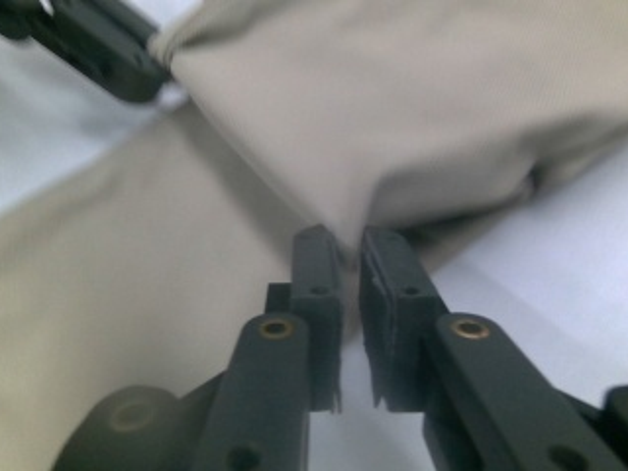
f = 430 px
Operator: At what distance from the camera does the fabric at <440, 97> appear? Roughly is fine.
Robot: Estimated at 14 cm.
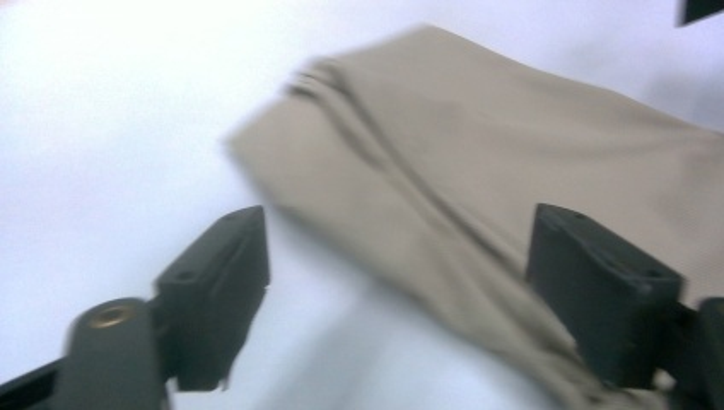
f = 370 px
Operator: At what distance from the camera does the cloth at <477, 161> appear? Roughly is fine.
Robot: Estimated at 21 cm.
